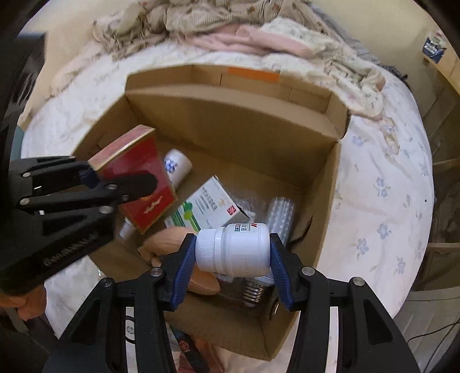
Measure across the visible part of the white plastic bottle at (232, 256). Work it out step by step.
Real span ≈ 3.8 cm
Edges: (232, 223), (232, 277)
Span in the image = 277 - 223 = 54 px
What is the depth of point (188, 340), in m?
0.137
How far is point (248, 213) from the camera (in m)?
0.200
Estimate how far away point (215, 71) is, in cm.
26.9
